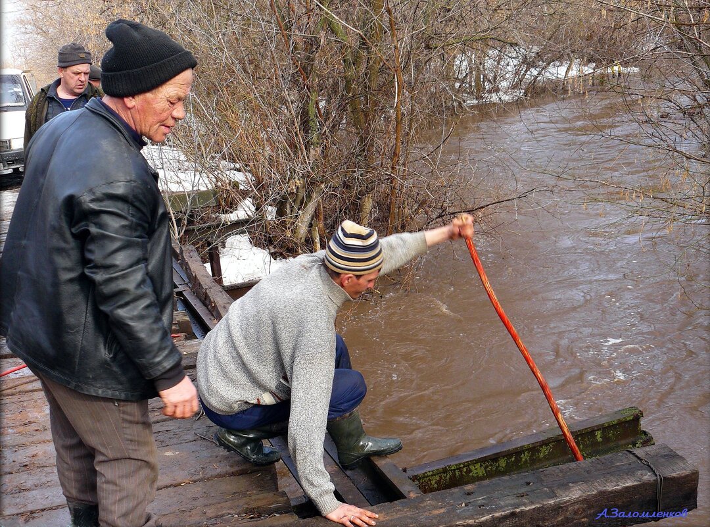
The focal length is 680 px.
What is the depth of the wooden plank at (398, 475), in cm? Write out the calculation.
Endpoints: (375, 457), (413, 498)
Physical size ≈ 25.7 cm
Size in the image = √((413 − 375)² + (498 − 457)²) = 56 px
Depth = focal length × physical size / size in the image = 680 × 25.7 / 56 = 312.1 cm
